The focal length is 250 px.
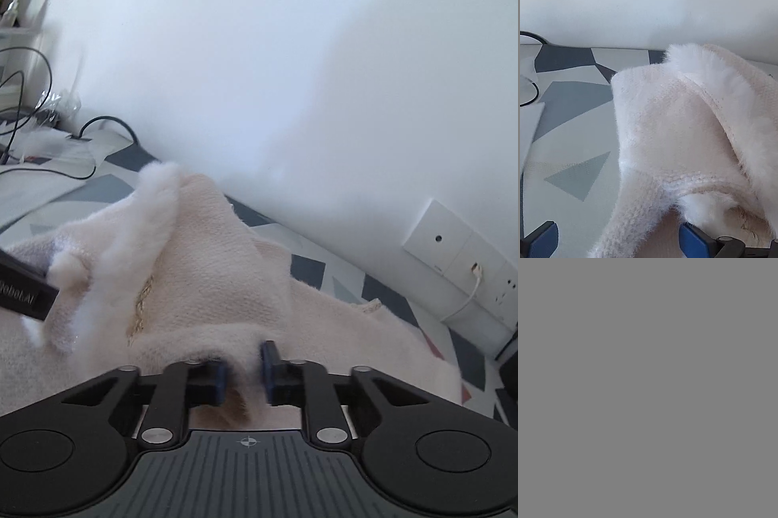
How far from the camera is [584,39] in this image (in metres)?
0.39

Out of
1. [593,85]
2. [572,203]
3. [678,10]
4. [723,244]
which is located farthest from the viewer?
[678,10]

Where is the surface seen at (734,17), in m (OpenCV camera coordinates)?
(0.141, -0.183, 0.366)

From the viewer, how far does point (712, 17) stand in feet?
1.21

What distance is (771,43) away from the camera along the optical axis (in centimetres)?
38.6

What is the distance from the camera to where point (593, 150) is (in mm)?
227

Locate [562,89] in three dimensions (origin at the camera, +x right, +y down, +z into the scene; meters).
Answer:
(-0.108, -0.052, 0.305)

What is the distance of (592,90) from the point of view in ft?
0.99

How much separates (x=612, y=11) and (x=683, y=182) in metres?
0.33

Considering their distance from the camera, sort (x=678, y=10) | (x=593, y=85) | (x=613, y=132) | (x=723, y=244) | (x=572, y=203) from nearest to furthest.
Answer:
(x=723, y=244) < (x=572, y=203) < (x=613, y=132) < (x=593, y=85) < (x=678, y=10)

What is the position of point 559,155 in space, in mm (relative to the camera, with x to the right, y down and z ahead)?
(-82, 24, 221)

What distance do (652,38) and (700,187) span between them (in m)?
0.32

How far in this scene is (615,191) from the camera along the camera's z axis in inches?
7.65

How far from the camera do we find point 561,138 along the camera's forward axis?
0.783ft

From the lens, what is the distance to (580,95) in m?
0.29

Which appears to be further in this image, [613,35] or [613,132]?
[613,35]

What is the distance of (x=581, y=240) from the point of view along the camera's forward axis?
0.526 feet

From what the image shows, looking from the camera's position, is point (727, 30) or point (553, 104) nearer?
point (553, 104)

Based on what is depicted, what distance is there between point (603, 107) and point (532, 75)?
136 millimetres

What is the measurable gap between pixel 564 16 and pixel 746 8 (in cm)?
28.9

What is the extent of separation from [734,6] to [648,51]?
0.16 metres

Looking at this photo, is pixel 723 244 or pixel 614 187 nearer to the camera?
pixel 723 244

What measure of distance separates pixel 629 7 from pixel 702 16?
0.11m
